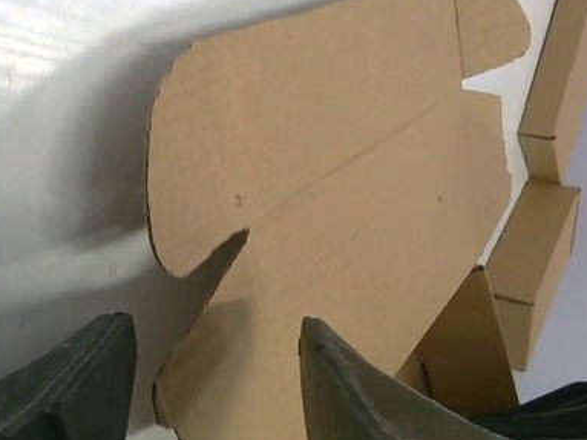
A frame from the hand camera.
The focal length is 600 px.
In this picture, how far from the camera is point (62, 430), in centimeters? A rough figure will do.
9 cm.

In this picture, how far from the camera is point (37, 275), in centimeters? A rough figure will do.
14 cm.

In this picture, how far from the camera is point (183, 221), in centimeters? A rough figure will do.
14 cm.

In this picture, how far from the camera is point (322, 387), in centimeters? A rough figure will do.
11 cm.

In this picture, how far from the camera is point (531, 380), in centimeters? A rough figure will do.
78 cm.

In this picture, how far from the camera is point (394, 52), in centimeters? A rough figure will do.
22 cm.

